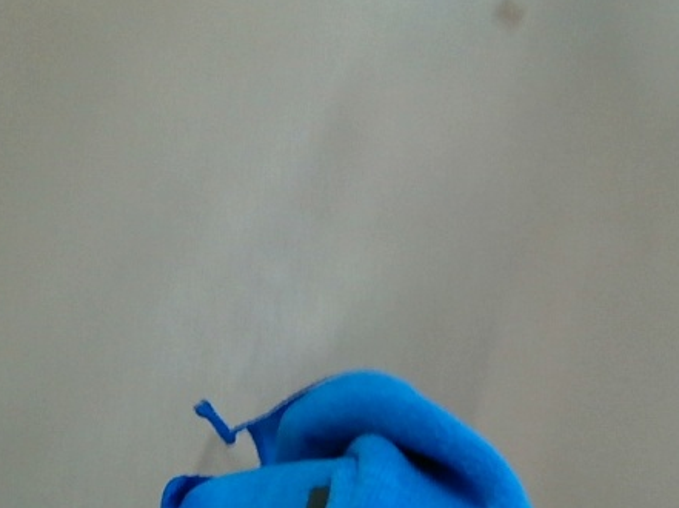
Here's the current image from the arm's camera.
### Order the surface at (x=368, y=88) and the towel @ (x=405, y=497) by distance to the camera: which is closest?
the towel @ (x=405, y=497)

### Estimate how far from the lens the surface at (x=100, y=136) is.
about 42.4 centimetres

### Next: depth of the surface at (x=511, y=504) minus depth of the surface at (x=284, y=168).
about -32.3 centimetres

